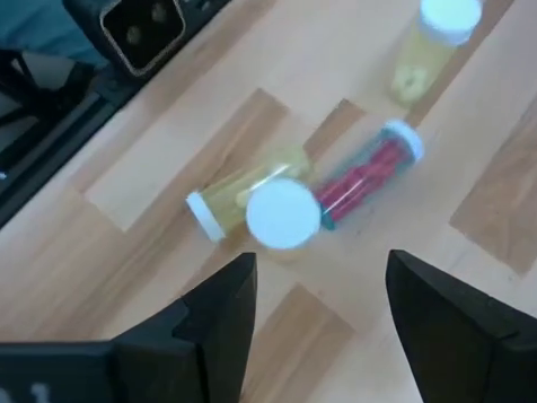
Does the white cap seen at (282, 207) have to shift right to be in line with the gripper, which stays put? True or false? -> true
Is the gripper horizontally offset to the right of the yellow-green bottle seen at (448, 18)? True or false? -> false
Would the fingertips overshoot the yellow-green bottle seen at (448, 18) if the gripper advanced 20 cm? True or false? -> true
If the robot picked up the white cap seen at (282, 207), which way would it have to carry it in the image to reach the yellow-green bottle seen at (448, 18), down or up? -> up
